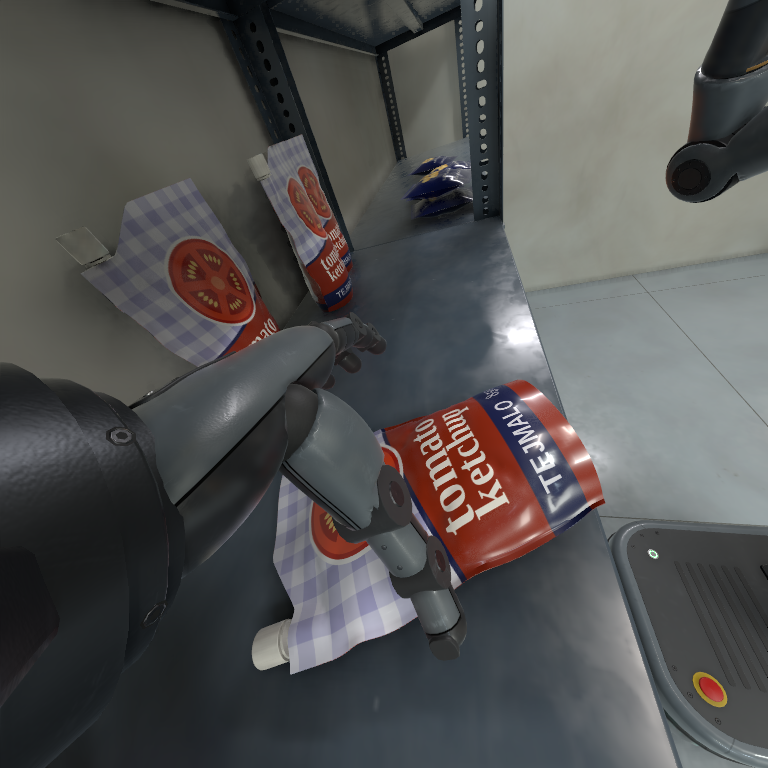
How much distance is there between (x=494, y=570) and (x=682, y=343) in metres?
1.88

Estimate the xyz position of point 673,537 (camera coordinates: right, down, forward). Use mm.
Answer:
(746, 396, 729)

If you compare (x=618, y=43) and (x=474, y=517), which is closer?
(x=474, y=517)

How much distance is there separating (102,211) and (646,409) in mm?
1721

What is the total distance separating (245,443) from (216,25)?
700 mm

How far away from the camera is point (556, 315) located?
179.1 cm

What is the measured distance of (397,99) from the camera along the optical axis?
1435 mm

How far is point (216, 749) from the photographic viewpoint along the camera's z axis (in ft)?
0.52

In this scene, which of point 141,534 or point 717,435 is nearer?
point 141,534

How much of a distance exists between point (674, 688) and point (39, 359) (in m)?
1.13

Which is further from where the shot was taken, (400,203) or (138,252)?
(400,203)

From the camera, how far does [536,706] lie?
137mm

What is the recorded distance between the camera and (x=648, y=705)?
0.13 m

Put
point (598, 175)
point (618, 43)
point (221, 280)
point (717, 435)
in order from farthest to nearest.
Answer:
point (598, 175) > point (618, 43) > point (717, 435) > point (221, 280)

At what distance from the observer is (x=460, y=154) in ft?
3.84

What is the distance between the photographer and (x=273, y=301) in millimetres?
501

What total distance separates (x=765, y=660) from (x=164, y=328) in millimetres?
1172

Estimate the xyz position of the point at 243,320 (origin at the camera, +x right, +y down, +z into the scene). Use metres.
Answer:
(-0.151, -0.068, 0.304)

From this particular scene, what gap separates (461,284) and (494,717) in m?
0.43

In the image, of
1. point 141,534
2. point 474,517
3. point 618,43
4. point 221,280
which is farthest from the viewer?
point 618,43

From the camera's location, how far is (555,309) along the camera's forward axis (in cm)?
183.3

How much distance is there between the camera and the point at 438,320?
0.38 meters

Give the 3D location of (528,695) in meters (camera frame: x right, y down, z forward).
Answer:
(0.072, 0.155, 0.140)
